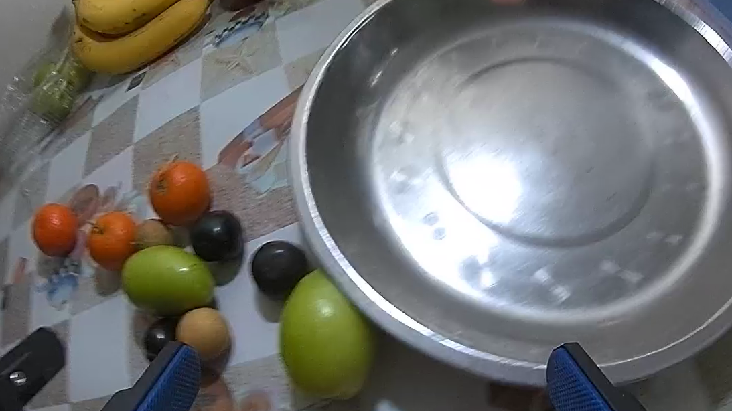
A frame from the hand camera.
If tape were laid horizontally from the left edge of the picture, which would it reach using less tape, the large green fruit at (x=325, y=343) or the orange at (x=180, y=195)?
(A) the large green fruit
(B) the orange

(B)

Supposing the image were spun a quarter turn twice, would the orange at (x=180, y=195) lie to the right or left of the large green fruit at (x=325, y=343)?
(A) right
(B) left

(A)

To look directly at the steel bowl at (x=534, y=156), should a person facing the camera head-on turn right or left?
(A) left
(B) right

(A)

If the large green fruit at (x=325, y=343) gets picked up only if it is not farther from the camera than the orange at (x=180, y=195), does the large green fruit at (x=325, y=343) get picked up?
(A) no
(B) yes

(B)

